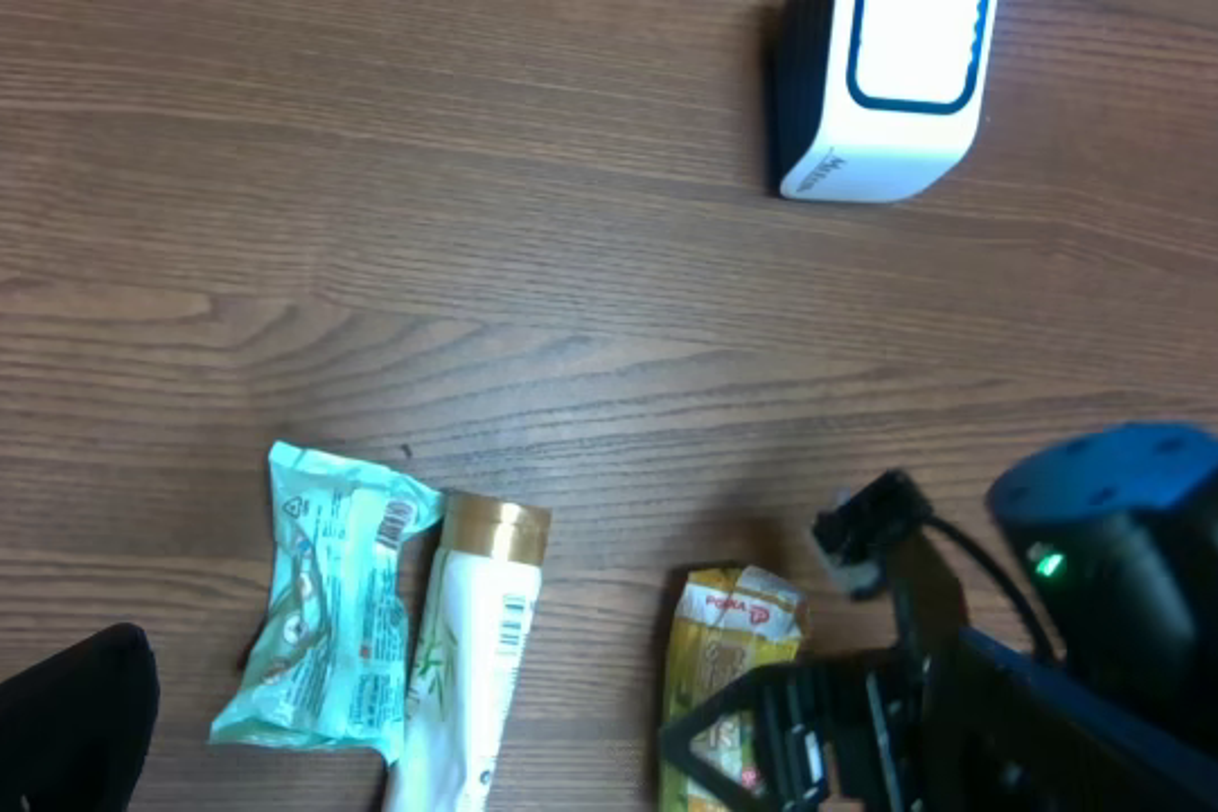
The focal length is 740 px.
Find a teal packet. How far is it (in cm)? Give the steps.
Location: (316, 700)
Edges: (304, 746), (364, 464)
Span in the image = sqrt((364 - 304)^2 + (746 - 464)^2) = 288 px
True span: about 12.2 cm
Distance from the camera = focal length * true span / span in the image = 740 * 12.2 / 288 = 31.3 cm
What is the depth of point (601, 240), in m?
0.385
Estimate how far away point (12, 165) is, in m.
0.332
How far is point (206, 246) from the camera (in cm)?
34.5
